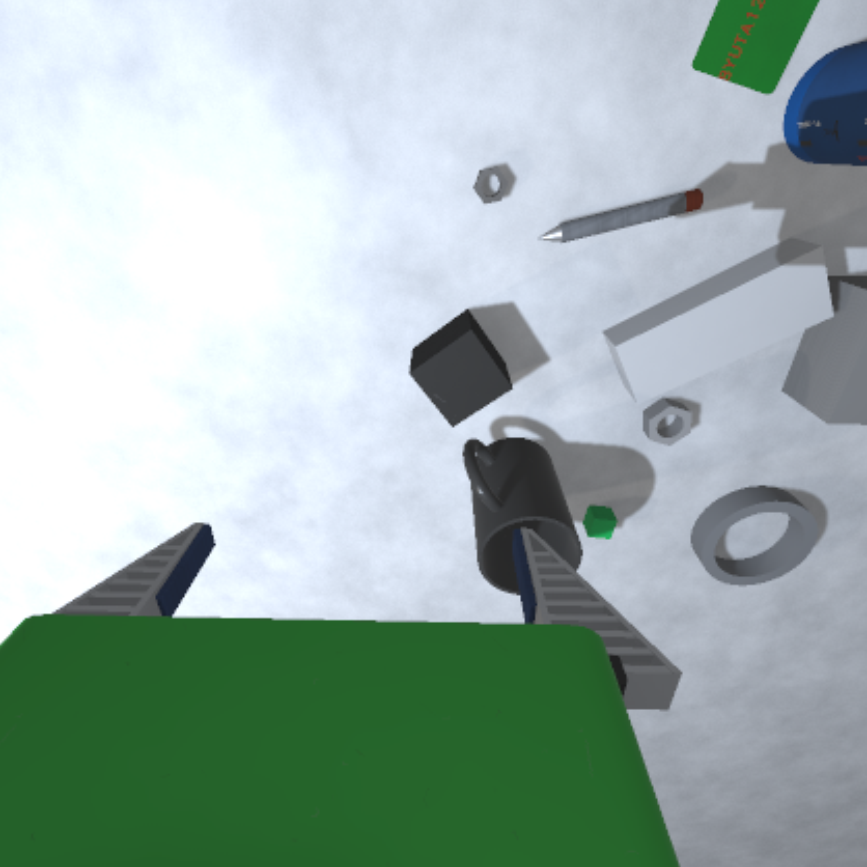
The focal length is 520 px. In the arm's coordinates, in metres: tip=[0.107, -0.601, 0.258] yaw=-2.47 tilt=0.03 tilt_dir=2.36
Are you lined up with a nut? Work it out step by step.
Nut: at (500, 191)
Spot straight below the gripper: (412, 286)
Gap right in the picture: about 0.058 m
Gap up in the picture: about 0.062 m
Picture right, in the arm's axes = (cos(yaw), sin(yaw)) = (cos(-2.47), sin(-2.47)) = (-0.783, -0.622)
Picture up, in the arm's axes = (-sin(yaw), cos(yaw)) = (0.622, -0.783)
Move = gap right * picture right + gap up * picture up = 0.058 * (-0.783, -0.622) + 0.062 * (0.622, -0.783) = (-0.007, -0.085) m
Target = tip + move = (0.107, -0.601) + (-0.007, -0.085) = (0.100, -0.686) m
Distance to move = sqrt((-0.007)^2 + (-0.085)^2) = 0.085 m
Lined up (within 0.02 m)? 0.085 >= 0.02, so no
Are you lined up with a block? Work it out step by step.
Block: at (459, 368)
Spot straight below the gripper: (412, 286)
Gap right in the picture: about 0.033 m
Gap up in the picture: about -0.042 m
Picture right, in the arm's axes = (cos(yaw), sin(yaw)) = (cos(-2.47), sin(-2.47)) = (-0.783, -0.622)
Picture up, in the arm's axes = (-sin(yaw), cos(yaw)) = (0.622, -0.783)
Move = gap right * picture right + gap up * picture up = 0.033 * (-0.783, -0.622) + (-0.042) * (0.622, -0.783) = (-0.052, 0.012) m
Target = tip + move = (0.107, -0.601) + (-0.052, 0.012) = (0.055, -0.589) m
Distance to move = sqrt((-0.052)^2 + 0.012^2) = 0.053 m
Lined up (within 0.02 m)? 0.053 >= 0.02, so no
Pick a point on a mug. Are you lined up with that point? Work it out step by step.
Mug: at (517, 498)
Spot straight below the gripper: (412, 286)
Gap right in the picture: about 0.076 m
Gap up in the picture: about -0.124 m
Picture right, in the arm's axes = (cos(yaw), sin(yaw)) = (cos(-2.47), sin(-2.47)) = (-0.783, -0.622)
Picture up, in the arm's axes = (-sin(yaw), cos(yaw)) = (0.622, -0.783)
Move = gap right * picture right + gap up * picture up = 0.076 * (-0.783, -0.622) + (-0.124) * (0.622, -0.783) = (-0.137, 0.050) m
Target = tip + move = (0.107, -0.601) + (-0.137, 0.050) = (-0.030, -0.551) m
Distance to move = sqrt((-0.137)^2 + 0.050^2) = 0.146 m
Lined up (within 0.02 m)? 0.146 >= 0.02, so no
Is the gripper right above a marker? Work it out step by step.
Marker: at (625, 216)
Spot straight below the gripper: (412, 286)
Gap right in the picture: about 0.140 m
Gap up in the picture: about 0.048 m
Picture right, in the arm's axes = (cos(yaw), sin(yaw)) = (cos(-2.47), sin(-2.47)) = (-0.783, -0.622)
Picture up, in the arm's axes = (-sin(yaw), cos(yaw)) = (0.622, -0.783)
Move = gap right * picture right + gap up * picture up = 0.140 * (-0.783, -0.622) + 0.048 * (0.622, -0.783) = (-0.080, -0.125) m
Target = tip + move = (0.107, -0.601) + (-0.080, -0.125) = (0.027, -0.726) m
Distance to move = sqrt((-0.080)^2 + (-0.125)^2) = 0.148 m
Lined up (within 0.02 m)? 0.148 >= 0.02, so no
